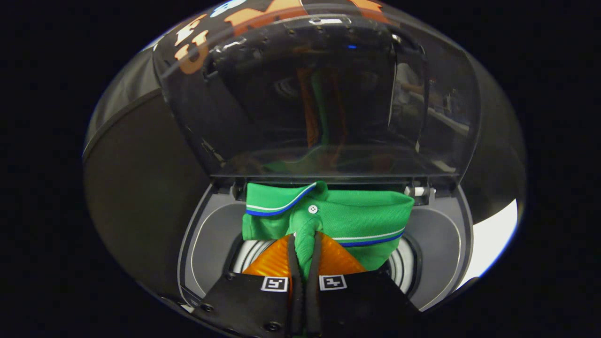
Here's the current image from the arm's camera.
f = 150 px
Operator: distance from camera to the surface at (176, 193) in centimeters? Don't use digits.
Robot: twenty-two centimetres
